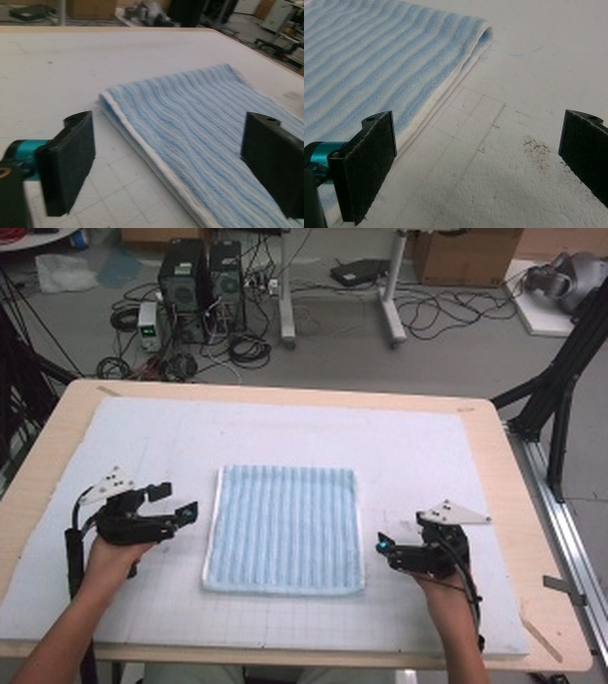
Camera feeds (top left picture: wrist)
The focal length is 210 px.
how far is the towel at (212,138) from the surface at (133,152) in real life Answer: 97 millimetres
what depth is the surface at (84,88) at Answer: 241 millimetres
What is the distance between the camera and the towel at (212,138)? Answer: 235 millimetres
